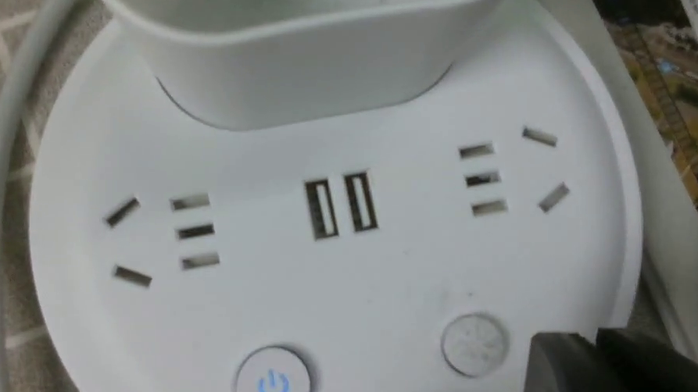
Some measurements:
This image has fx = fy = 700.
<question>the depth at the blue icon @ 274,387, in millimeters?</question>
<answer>Estimated at 140mm.</answer>
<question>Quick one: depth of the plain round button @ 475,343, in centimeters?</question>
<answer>15cm, roughly.</answer>
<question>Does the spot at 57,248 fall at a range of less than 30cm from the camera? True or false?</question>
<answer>true</answer>
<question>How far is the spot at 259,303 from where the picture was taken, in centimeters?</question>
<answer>Roughly 14cm from the viewpoint.</answer>
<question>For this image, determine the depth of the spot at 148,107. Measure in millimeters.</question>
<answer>I'd estimate 148mm.</answer>
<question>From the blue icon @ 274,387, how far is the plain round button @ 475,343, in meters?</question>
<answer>~0.04m</answer>
